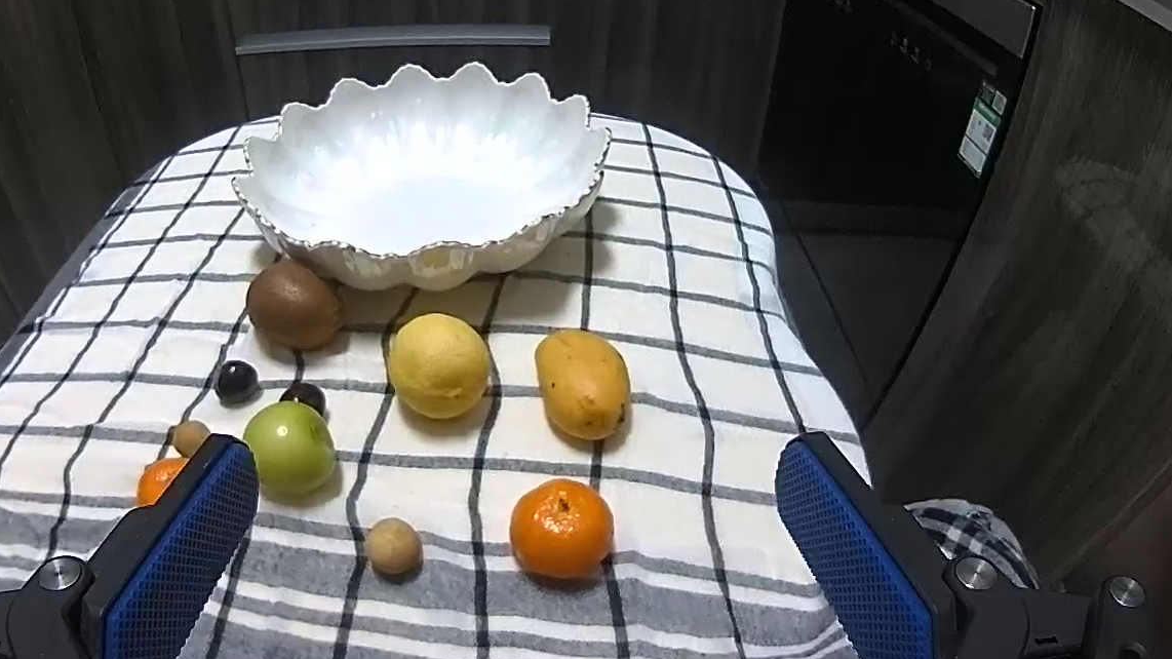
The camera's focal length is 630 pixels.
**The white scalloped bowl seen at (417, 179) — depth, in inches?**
About 21.4 inches.

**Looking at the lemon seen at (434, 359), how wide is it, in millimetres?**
About 54 millimetres across.

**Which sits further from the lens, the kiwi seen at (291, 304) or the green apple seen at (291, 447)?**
The kiwi, I'd say.

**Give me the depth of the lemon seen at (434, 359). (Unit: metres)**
Somewhere near 0.320 metres.

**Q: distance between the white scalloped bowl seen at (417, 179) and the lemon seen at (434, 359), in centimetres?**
Straight line: 25.8 centimetres.

